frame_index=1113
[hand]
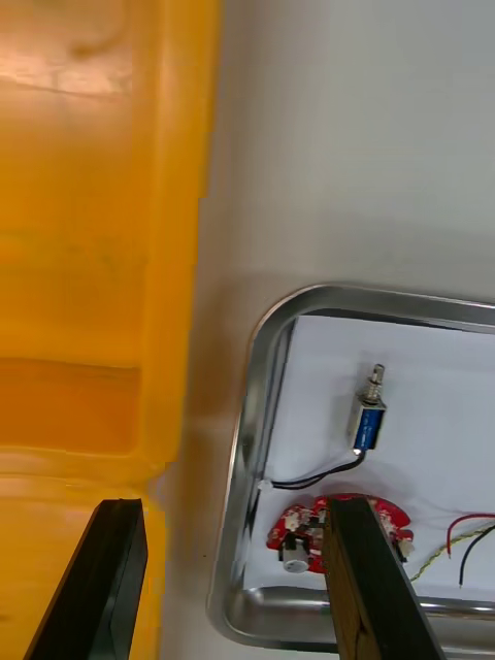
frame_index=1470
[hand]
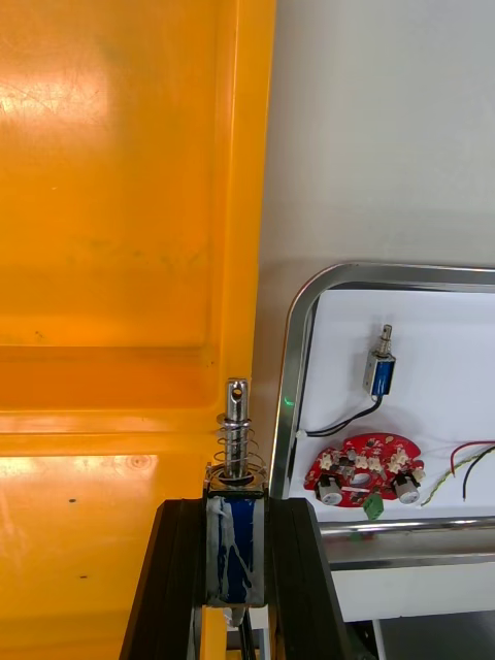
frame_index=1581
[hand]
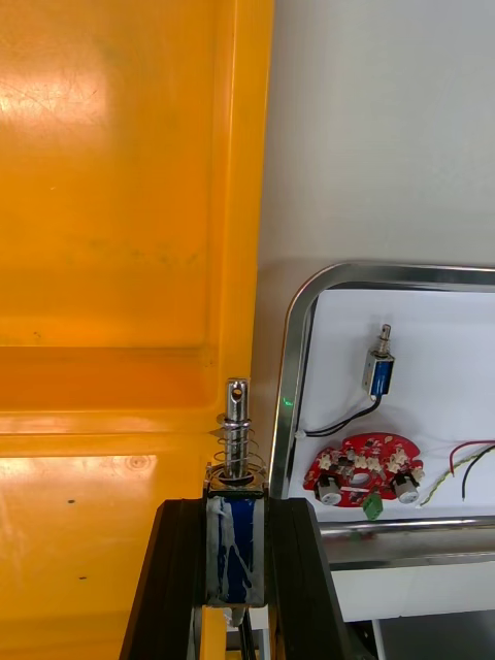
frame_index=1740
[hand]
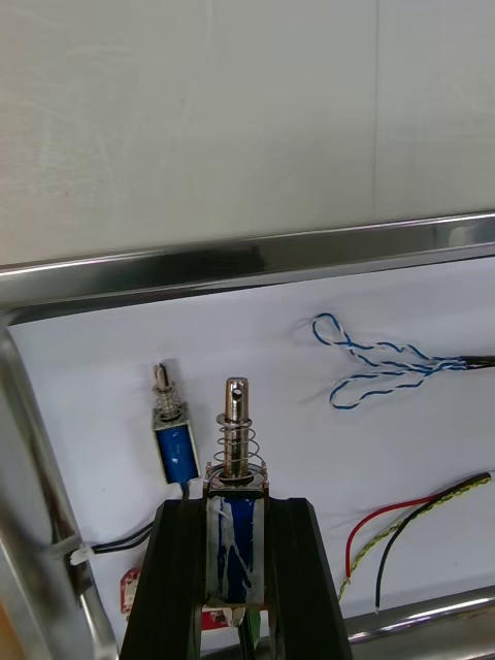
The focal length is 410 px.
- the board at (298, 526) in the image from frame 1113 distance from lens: 25cm
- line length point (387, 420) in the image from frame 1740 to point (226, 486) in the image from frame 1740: 12cm
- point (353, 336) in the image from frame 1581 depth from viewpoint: 28cm
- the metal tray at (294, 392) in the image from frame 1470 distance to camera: 27cm
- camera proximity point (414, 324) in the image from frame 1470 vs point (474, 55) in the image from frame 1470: point (474, 55) in the image from frame 1470
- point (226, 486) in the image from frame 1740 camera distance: 10cm
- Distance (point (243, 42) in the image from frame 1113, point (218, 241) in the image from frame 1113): 9cm
